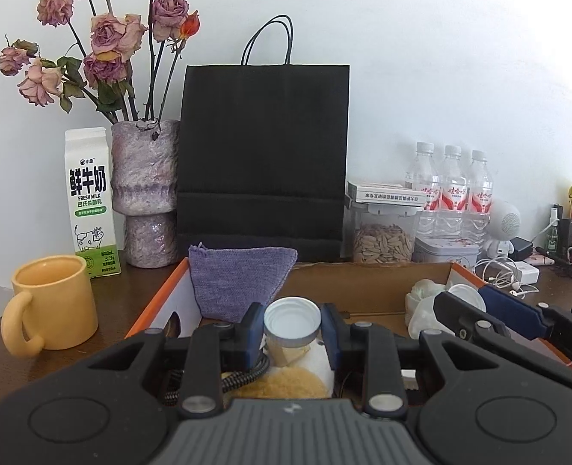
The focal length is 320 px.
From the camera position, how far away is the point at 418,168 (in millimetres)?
544

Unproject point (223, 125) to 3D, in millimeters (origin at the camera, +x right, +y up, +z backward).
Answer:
(-94, 159, -450)

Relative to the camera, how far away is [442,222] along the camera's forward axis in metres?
0.541

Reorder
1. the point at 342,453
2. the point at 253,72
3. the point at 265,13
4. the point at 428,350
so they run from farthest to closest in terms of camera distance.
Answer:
1. the point at 265,13
2. the point at 253,72
3. the point at 428,350
4. the point at 342,453

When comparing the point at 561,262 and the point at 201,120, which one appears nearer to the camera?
the point at 201,120

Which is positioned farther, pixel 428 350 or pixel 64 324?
pixel 64 324

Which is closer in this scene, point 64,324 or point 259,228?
point 64,324

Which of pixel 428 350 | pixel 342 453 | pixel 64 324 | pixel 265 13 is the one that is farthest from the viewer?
pixel 265 13

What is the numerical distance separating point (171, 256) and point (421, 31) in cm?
63.4

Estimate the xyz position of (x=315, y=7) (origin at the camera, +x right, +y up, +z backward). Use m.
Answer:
(0.054, 0.423, -0.492)

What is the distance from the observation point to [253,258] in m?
0.297

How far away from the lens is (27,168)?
0.555 metres

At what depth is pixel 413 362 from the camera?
89 mm

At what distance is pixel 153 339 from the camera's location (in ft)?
0.285

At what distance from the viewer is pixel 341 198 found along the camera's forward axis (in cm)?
46.4

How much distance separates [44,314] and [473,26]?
0.862 metres

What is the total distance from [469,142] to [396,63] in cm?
21.7

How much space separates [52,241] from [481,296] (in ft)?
2.579

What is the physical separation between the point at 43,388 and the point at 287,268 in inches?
8.49

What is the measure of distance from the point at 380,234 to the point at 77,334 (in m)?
0.432

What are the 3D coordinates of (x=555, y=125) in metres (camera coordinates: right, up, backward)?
(0.653, 0.261, -0.535)

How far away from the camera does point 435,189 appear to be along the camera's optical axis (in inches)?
20.97

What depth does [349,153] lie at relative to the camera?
56.1 centimetres
